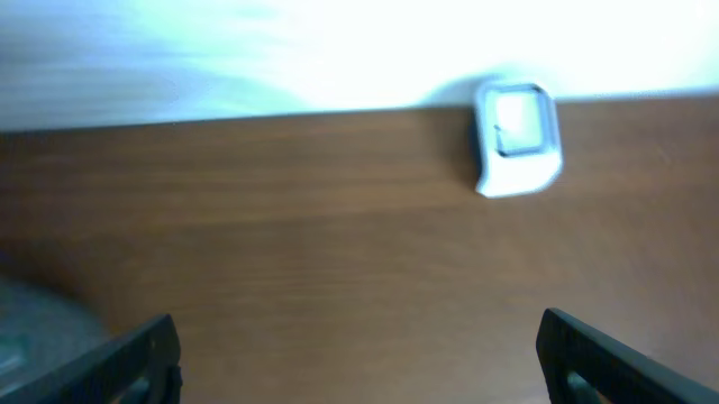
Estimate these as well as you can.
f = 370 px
From this vantage point, how far off is the surface at (x=27, y=134) in cm? Reply in plain English. The camera is 45.8 centimeters from the surface at (x=27, y=134).
Please tell me the depth of the surface at (x=674, y=79) as seen from the camera. Answer in cm. Reply in plain English. Roughly 52.6 centimeters from the viewpoint.
Compute the norm of the vector from the surface at (x=174, y=177) to the surface at (x=27, y=134). Answer in cm. Reply in plain English. That's roughly 20.1 centimeters.
I need to know if the surface at (x=258, y=250) is closer than 70 centimeters to the camera. Reply YES or NO. YES
